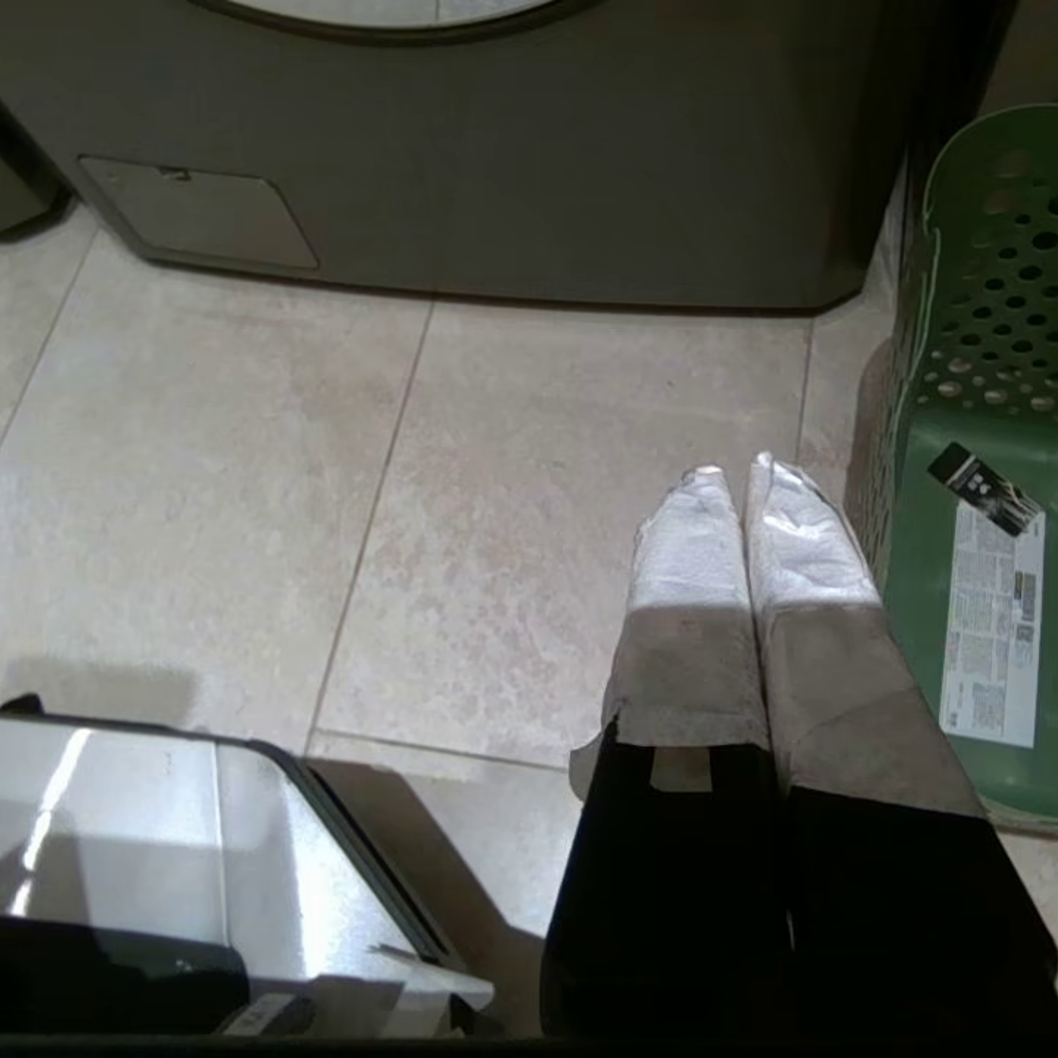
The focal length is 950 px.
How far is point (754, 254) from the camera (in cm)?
75.7
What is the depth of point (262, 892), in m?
0.455
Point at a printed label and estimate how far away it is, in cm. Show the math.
Location: (992, 604)
Opposite edges: (986, 739), (999, 525)
Size in the image = √((999 - 986)² + (739 - 525)²) = 214 px
Physical size ≈ 17.2 cm
Distance = focal length × physical size / size in the image = 950 × 17.2 / 214 = 76.4 cm
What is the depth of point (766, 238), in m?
0.737
